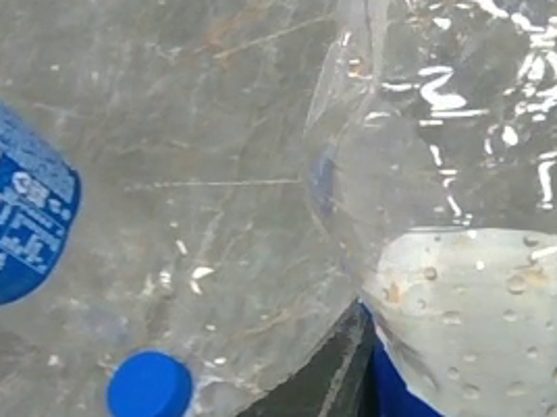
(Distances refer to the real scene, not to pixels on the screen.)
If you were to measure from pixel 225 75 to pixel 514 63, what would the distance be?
1.194 feet

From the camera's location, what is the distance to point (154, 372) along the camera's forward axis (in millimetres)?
361

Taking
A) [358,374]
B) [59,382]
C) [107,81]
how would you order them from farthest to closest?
[107,81]
[59,382]
[358,374]

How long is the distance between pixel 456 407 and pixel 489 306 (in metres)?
0.013

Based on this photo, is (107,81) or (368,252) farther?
(107,81)

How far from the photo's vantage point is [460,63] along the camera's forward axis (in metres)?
0.084

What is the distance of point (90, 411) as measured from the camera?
14.93 inches

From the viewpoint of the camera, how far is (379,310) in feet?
0.297

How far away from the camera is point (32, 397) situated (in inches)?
15.56

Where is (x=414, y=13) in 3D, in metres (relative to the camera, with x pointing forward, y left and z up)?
(0.087, -0.013, 0.019)

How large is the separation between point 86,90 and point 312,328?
0.193 metres

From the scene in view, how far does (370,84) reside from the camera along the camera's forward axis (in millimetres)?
90

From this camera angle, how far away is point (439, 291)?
84 mm

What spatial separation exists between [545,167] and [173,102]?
374 millimetres

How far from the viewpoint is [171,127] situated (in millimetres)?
439

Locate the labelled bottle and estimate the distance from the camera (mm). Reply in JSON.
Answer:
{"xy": [520, 57], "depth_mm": 83}

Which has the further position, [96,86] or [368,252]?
[96,86]

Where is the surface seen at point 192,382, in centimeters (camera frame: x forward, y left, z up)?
(36.5, 3.1, -6.7)
